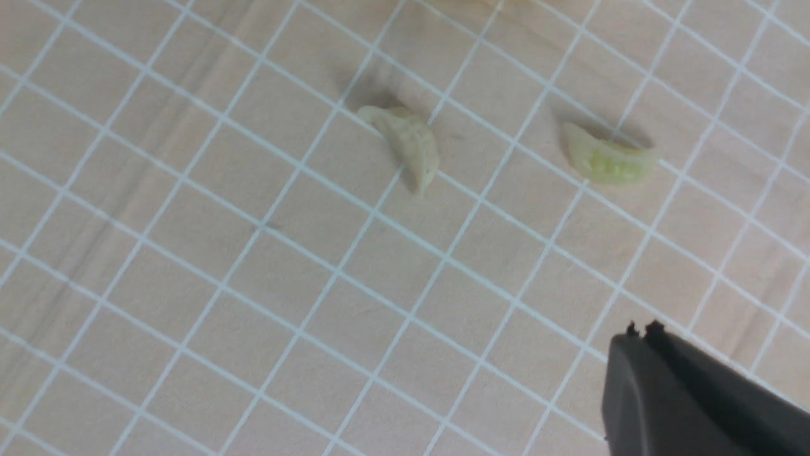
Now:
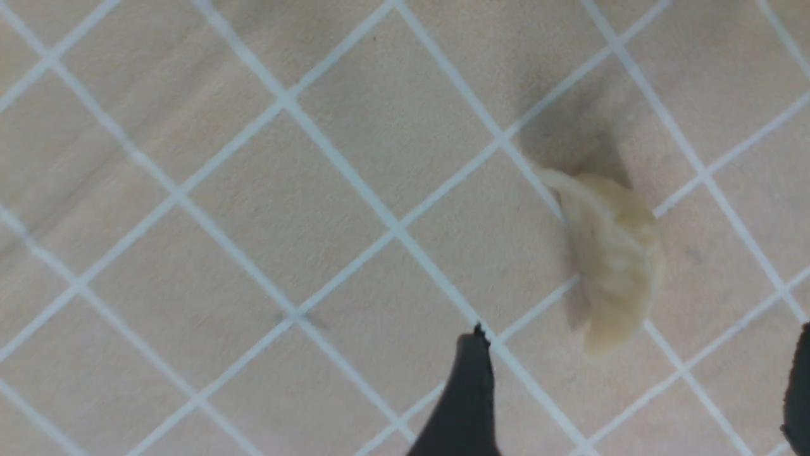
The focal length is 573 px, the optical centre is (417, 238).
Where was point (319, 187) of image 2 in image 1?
[254, 155]
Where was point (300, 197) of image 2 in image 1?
[246, 163]
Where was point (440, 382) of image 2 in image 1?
[353, 242]
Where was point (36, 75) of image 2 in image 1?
[102, 141]
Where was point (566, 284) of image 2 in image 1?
[399, 170]
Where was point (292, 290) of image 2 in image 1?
[255, 213]
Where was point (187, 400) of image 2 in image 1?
[216, 288]
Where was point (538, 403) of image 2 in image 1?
[409, 239]
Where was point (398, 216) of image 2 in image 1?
[299, 159]
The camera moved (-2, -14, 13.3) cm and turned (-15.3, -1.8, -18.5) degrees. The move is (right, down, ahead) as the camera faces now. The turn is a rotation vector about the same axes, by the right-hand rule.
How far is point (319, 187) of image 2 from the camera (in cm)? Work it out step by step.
In image 1: (254, 155)
Lens distortion: small
Corrected for the turn = (254, 155) rotated by (15.3, 1.8, 18.5) degrees = (323, -58)
Parallax in y = -58 - 187 = -245 px
Pixels from centre = -58 - 238 = -296 px
Depth = (focal length * move down - pixels from centre * move ahead) / parallax = (573 * (-14) - (-296) * 13.3) / (-245) = (-8022 - (-3936.8)) / (-245) = -4085.2 / (-245) = 16.7 cm
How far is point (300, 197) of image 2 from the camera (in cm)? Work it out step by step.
In image 1: (246, 163)
Lens distortion: small
Corrected for the turn = (246, 163) rotated by (15.3, 1.8, 18.5) degrees = (312, -52)
Parallax in y = -52 - 197 = -249 px
Pixels from centre = -52 - 238 = -290 px
Depth = (focal length * move down - pixels from centre * move ahead) / parallax = (573 * (-14) - (-290) * 13.3) / (-249) = (-8022 - (-3857)) / (-249) = -4165 / (-249) = 16.7 cm
